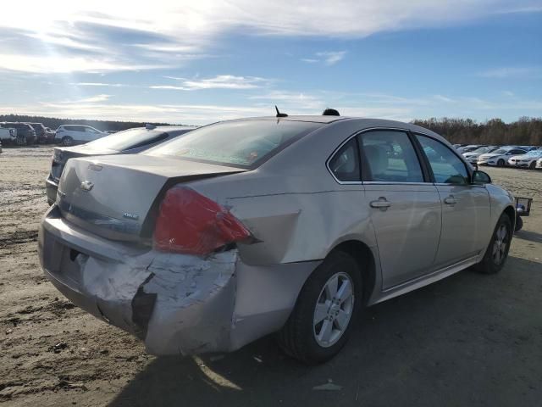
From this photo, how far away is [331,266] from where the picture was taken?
116 inches

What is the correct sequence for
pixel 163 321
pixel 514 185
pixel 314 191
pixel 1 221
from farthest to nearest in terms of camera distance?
pixel 514 185 > pixel 1 221 > pixel 314 191 > pixel 163 321

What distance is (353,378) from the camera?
298 cm

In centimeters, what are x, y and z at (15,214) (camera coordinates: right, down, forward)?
(-434, 18, 773)

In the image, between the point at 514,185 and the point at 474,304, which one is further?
the point at 514,185

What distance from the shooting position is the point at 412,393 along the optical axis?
2838mm

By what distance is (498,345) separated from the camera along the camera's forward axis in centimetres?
353

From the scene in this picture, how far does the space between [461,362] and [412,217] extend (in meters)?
1.12

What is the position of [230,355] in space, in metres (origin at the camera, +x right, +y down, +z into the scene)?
(-0.29, 1.08, 3.25)

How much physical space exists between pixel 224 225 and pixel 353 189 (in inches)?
44.7

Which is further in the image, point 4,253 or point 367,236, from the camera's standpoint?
point 4,253

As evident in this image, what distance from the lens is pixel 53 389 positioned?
272 cm

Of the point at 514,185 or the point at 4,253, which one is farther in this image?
the point at 514,185

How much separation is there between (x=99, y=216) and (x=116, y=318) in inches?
25.1

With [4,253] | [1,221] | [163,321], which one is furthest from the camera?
[1,221]

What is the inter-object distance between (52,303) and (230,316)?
2261 millimetres

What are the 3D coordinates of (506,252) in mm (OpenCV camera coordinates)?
(2844, 589, 5508)

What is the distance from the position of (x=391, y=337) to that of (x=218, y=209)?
199 cm

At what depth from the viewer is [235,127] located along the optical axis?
3812 mm

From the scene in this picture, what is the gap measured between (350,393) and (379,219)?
120 cm

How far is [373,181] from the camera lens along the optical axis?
3398mm

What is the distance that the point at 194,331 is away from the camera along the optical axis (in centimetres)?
238

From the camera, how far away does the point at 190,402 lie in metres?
2.65
